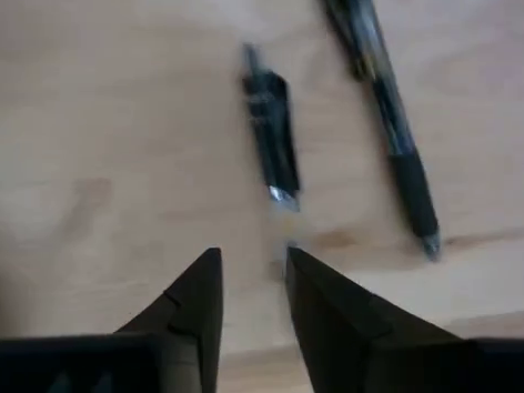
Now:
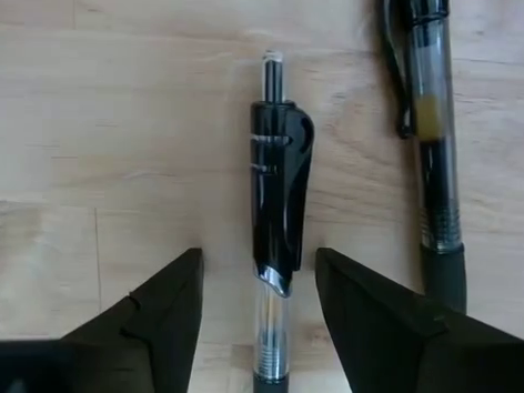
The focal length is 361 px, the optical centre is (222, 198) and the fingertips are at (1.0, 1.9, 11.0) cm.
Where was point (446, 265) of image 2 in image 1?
[408, 165]
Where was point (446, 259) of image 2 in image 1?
[407, 160]
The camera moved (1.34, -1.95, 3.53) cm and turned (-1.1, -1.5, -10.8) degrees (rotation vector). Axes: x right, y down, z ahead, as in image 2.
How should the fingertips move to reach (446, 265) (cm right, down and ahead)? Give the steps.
Same point in image 1: (408, 165)
Lens distortion: small
Corrected for the turn = (408, 165) rotated by (1.1, 1.5, 10.8) degrees = (424, 194)
Disparity in y = 194 - 265 = -71 px
Pixels from centre = 194 - 198 = -4 px
Depth = (focal length * move down - pixels from centre * move ahead) / disparity = (361 * (-1.95) - (-4) * 3.53) / (-71) = (-703.95 - (-14.12)) / (-71) = -689.83 / (-71) = 9.7 cm
Right of the camera = (x - centre x) * depth / focal length = (446 - 222) * 9.7 / 361 = 6.0 cm
Down from the camera = (y - centre y) * depth / focal length = (265 - 198) * 9.7 / 361 = 1.8 cm
From the fingertips = (right, down, depth) - fingertips = (6.0, 1.8, 9.7) - (1.0, 1.9, 11.0) = (5.0, -0.1, -1.3) cm
Between the fingers? no
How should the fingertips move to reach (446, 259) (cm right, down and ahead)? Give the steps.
Same point in image 1: (407, 160)
Lens distortion: small
Corrected for the turn = (407, 160) rotated by (1.1, 1.5, 10.8) degrees = (424, 189)
Disparity in y = 189 - 259 = -70 px
Pixels from centre = 189 - 198 = -9 px
Depth = (focal length * move down - pixels from centre * move ahead) / disparity = (361 * (-1.95) - (-9) * 3.53) / (-70) = (-703.95 - (-31.77)) / (-70) = -672.18 / (-70) = 9.6 cm
Right of the camera = (x - centre x) * depth / focal length = (446 - 222) * 9.6 / 361 = 6.0 cm
Down from the camera = (y - centre y) * depth / focal length = (259 - 198) * 9.6 / 361 = 1.6 cm
From the fingertips = (right, down, depth) - fingertips = (6.0, 1.6, 9.6) - (1.0, 1.9, 11.0) = (5.0, -0.3, -1.4) cm
Between the fingers? no
